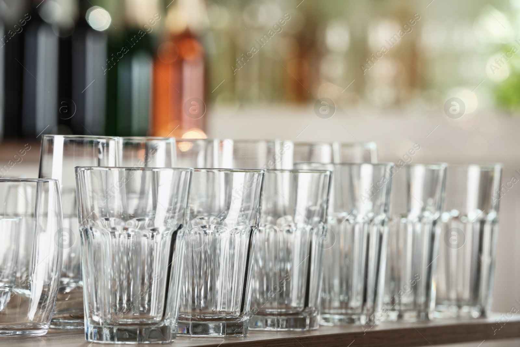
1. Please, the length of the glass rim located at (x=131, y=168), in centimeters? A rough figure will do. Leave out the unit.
8
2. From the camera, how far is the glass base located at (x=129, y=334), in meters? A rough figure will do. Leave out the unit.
0.67
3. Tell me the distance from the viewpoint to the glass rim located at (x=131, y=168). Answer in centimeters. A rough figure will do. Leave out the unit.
66
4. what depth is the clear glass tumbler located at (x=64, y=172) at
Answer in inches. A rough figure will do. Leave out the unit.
30
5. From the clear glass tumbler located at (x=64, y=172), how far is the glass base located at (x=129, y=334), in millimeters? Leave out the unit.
162
